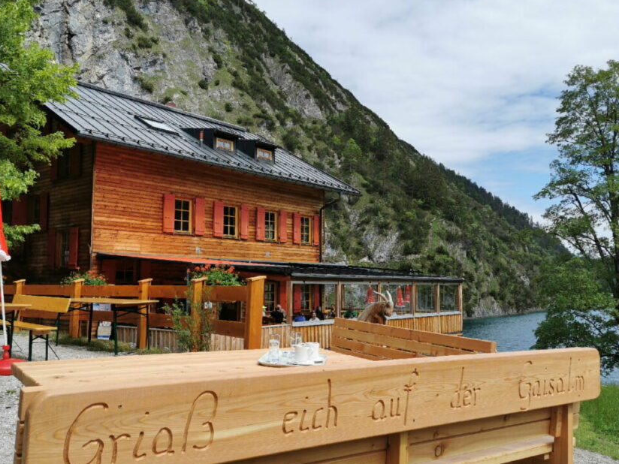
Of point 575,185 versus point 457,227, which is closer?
point 575,185

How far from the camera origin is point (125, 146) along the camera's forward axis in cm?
1726

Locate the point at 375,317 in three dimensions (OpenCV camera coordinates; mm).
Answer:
(840, 1106, 7104)

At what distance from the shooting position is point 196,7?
7356cm

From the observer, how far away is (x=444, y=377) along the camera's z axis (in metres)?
2.24

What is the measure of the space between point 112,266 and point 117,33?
158 ft

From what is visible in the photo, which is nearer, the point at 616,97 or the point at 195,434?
the point at 195,434

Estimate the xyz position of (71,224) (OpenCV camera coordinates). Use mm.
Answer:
(-7762, -257, 17584)

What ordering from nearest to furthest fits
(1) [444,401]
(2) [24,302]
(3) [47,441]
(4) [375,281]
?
(3) [47,441]
(1) [444,401]
(2) [24,302]
(4) [375,281]

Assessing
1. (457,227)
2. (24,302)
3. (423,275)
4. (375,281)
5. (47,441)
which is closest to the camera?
(47,441)

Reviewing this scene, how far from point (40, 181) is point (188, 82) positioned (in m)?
45.9

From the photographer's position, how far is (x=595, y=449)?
6.61m

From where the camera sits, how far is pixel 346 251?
6004 centimetres

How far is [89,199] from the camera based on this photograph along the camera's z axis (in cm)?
1700

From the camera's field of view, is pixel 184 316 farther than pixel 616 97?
No

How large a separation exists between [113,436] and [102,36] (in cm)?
6211

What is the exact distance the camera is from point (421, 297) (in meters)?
51.8

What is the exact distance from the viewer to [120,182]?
17.7 m

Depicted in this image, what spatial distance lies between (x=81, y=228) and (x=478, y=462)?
16.9m

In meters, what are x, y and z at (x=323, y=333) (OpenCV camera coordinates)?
(0.38, 2.81, 15.18)

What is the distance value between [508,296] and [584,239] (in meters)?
51.6

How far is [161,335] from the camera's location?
11.9m

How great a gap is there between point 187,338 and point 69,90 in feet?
31.0
